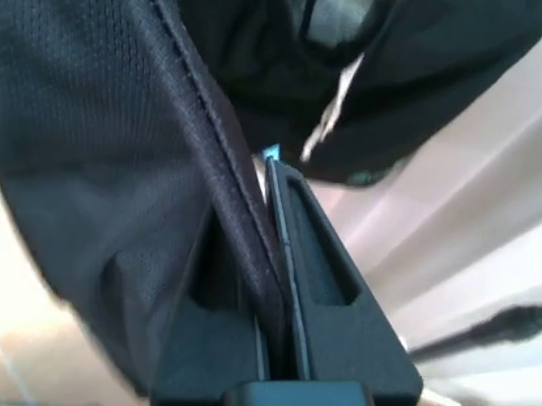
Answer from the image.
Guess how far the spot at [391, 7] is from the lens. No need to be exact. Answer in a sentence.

From the viewpoint of this photo, the spot at [391, 7] is 43 centimetres away.

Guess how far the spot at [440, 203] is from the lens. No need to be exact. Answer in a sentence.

From the viewpoint of this photo, the spot at [440, 203] is 83 centimetres away.

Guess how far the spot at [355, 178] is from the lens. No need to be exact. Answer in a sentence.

From the viewpoint of this photo, the spot at [355, 178] is 66 centimetres away.

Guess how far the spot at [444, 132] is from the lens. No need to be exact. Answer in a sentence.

From the viewpoint of this photo, the spot at [444, 132] is 72 centimetres away.

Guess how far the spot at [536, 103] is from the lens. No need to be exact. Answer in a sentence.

From the viewpoint of this photo, the spot at [536, 103] is 59 centimetres away.

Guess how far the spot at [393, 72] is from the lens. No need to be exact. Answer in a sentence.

From the viewpoint of this photo, the spot at [393, 72] is 47 centimetres away.

